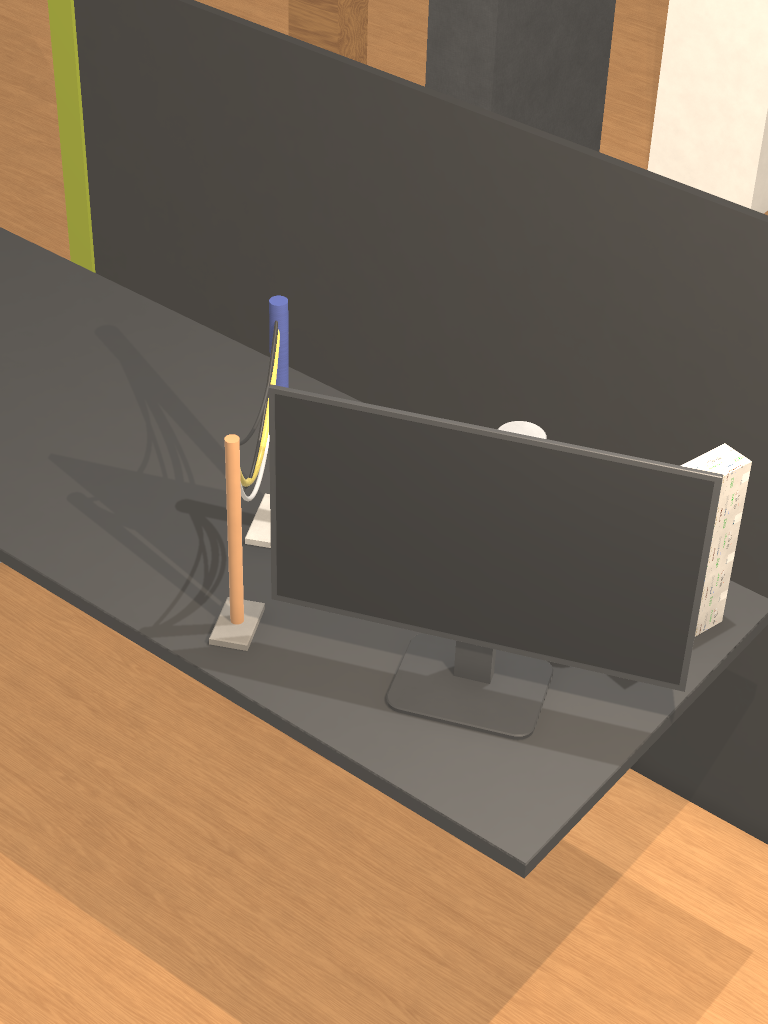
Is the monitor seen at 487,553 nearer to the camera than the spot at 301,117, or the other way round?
The monitor seen at 487,553.
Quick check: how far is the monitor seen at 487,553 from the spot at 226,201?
1.42 m.
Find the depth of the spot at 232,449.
2.63 m.
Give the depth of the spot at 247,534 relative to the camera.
3.00 m.
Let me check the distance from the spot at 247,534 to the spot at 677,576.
0.78 m.
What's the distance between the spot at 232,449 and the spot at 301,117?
1.10 m.
